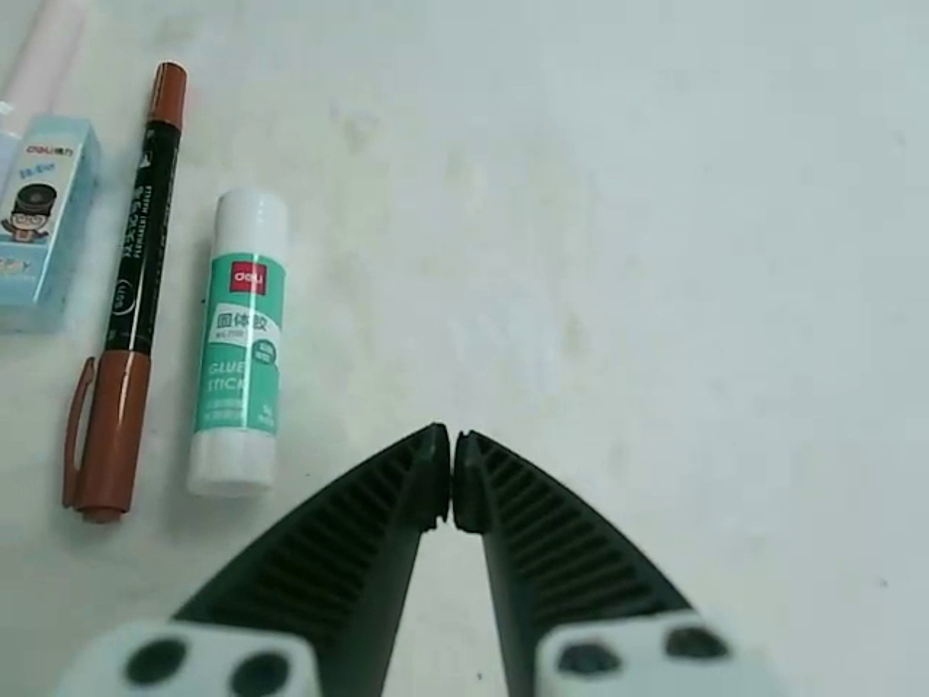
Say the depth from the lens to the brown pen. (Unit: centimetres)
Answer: 17.7 cm
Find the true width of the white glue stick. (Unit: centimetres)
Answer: 2.0 cm
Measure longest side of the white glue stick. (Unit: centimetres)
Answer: 8.5 cm
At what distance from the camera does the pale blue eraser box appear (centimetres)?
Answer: 17.5 cm
